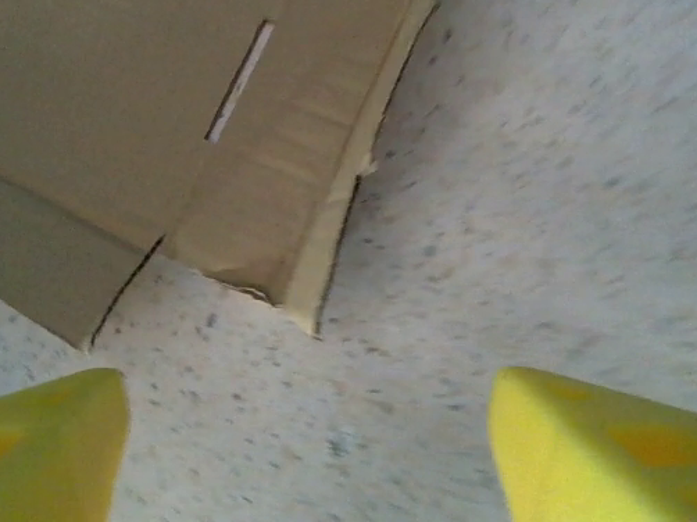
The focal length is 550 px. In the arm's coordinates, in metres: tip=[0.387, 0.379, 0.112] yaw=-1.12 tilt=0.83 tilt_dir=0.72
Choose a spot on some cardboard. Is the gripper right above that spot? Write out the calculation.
Cardboard: at (120, 56)
Spot straight below the gripper: (389, 387)
Gap right in the image ≈ -0.116 m
Gap up in the image ≈ 0.148 m
Image right, in the arm's axes = (cos(yaw), sin(yaw)) = (cos(-1.12), sin(-1.12)) = (0.436, -0.900)
Image up, in the arm's axes = (-sin(yaw), cos(yaw)) = (0.900, 0.436)
Move = gap right × image right + gap up × image up = -0.116 × (0.436, -0.900) + 0.148 × (0.900, 0.436) = (0.083, 0.169) m
Goal = tip + move = (0.387, 0.379) + (0.083, 0.169) = (0.470, 0.548) m
Length of the move = √(0.083² + 0.169²) = 0.188 m
Lined up (within 0.02 m)? 0.188 ≥ 0.02, so no
